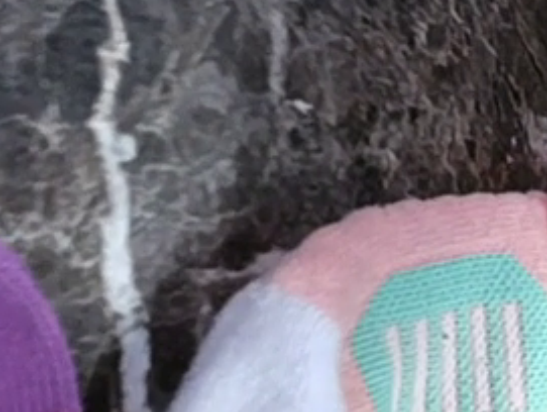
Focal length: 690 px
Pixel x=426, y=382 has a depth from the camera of 0.12 m.
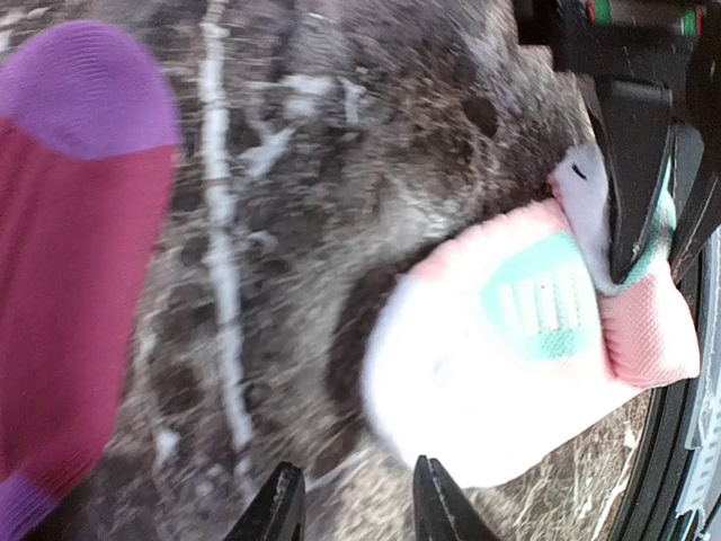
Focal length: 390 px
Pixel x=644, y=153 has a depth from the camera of 0.08 m.
